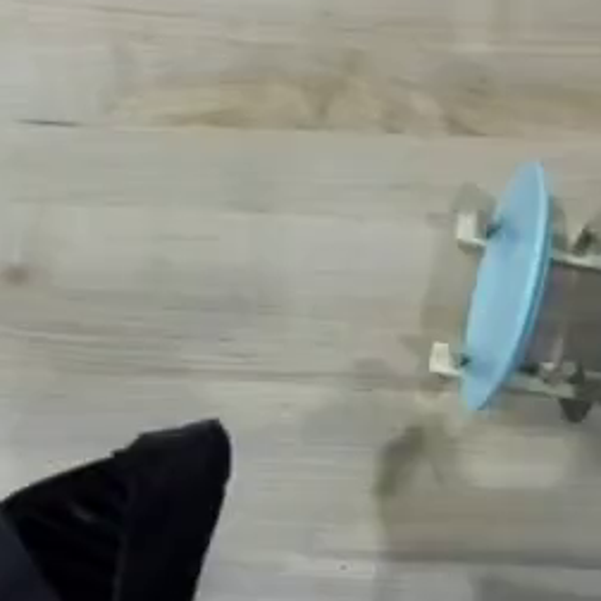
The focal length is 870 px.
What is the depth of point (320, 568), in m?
0.46
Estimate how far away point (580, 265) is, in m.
0.45
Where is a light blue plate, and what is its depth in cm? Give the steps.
Location: (518, 270)
Opposite edges: (482, 406), (536, 164)
Size in pixels = √((536 − 482)² + (406 − 164)²) = 248 px
Actual size ≈ 10.6 cm
Depth = focal length × actual size / size in pixels = 870 × 10.6 / 248 = 37.2 cm
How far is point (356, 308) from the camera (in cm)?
46.3
